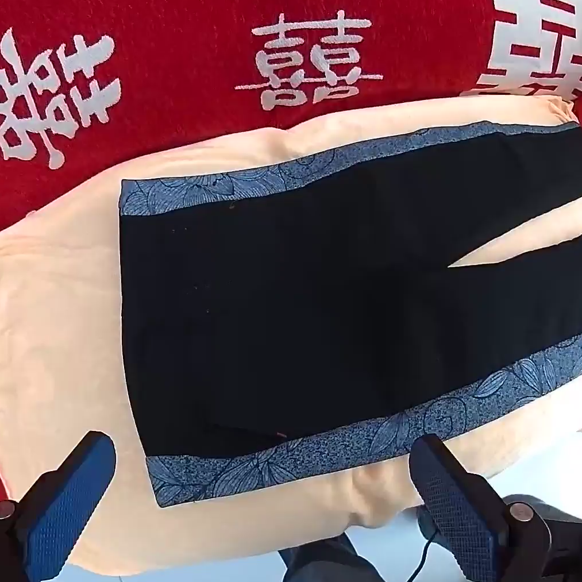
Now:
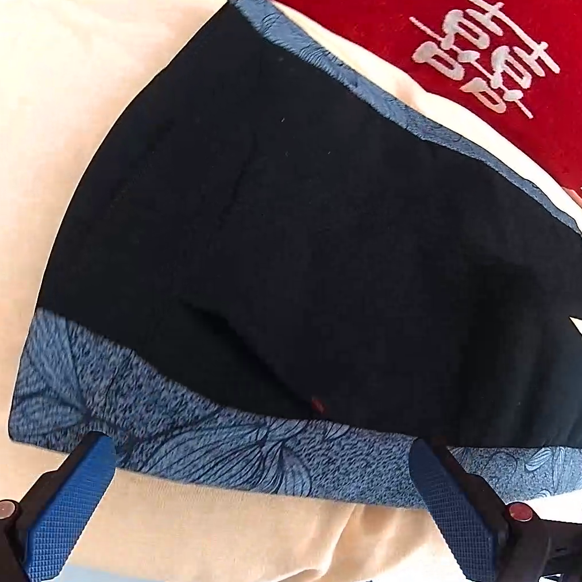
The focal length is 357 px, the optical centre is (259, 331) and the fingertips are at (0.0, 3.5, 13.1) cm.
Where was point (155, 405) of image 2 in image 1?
[205, 470]
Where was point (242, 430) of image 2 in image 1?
[245, 463]
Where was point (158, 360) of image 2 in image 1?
[197, 453]
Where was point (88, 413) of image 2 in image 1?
[182, 484]
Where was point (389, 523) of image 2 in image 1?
[382, 470]
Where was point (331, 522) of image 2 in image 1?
[340, 482]
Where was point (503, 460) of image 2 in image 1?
[442, 405]
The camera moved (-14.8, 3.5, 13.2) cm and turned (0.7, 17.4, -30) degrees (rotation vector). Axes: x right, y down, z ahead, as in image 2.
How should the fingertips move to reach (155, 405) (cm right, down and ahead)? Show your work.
Same point in image 1: (205, 470)
Lens distortion: too large to triangulate
Estimated depth ≈ 13.0 cm
Right of the camera ≈ -3.9 cm
Down from the camera ≈ 2.8 cm
From the fingertips = (right, down, depth) - fingertips = (-3.9, 2.8, 13.0) - (0.0, 3.5, 13.1) = (-3.9, -0.7, -0.1) cm
Between the fingers? maybe
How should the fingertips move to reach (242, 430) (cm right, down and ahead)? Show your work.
Same point in image 1: (245, 463)
Lens distortion: small
With the camera's turn undone = (245, 463) rotated by (-0.7, -17.4, 30) degrees = (62, 423)
Disparity in x = 62 - 242 = -180 px
Pixels from centre = 62 - 259 = -197 px
Depth = (focal length · move right - pixels from centre · move ahead) / disparity = (357 · (-14.8) - (-197) · 13.2) / (-180) = (-5283.6 - (-2600.4)) / (-180) = -2683.2 / (-180) = 14.9 cm
Right of the camera = (x - centre x) · depth / focal length = (242 - 259) · 14.9 / 357 = -0.7 cm
Down from the camera = (y - centre y) · depth / focal length = (430 - 331) · 14.9 / 357 = 4.1 cm
From the fingertips = (right, down, depth) - fingertips = (-0.7, 4.1, 14.9) - (0.0, 3.5, 13.1) = (-0.7, 0.6, 1.8) cm
Between the fingers? no
